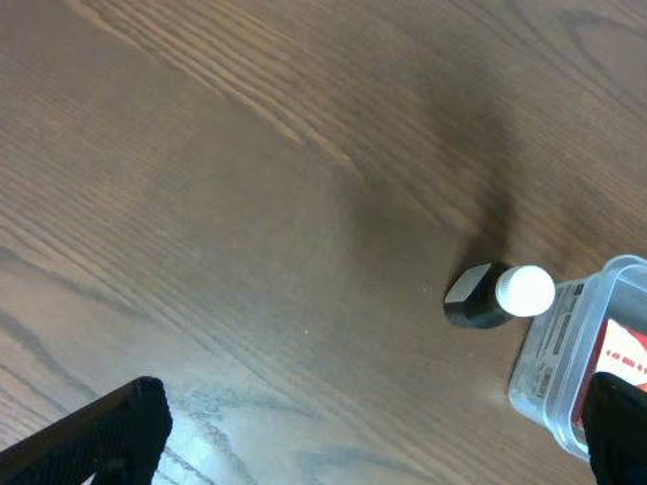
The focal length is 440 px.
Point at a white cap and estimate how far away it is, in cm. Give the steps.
Position in the image: (526, 283)
Opposite edges: (495, 291), (554, 291)
Apparent span = 554 − 495 = 59 px
Real span ≈ 3.4 cm
Distance = focal length × real span / apparent span = 440 × 3.4 / 59 = 25.4 cm
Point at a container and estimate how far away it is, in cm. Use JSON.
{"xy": [636, 294], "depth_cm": 31.9}
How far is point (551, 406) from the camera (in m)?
0.278
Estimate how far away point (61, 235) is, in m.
0.335
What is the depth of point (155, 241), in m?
0.343
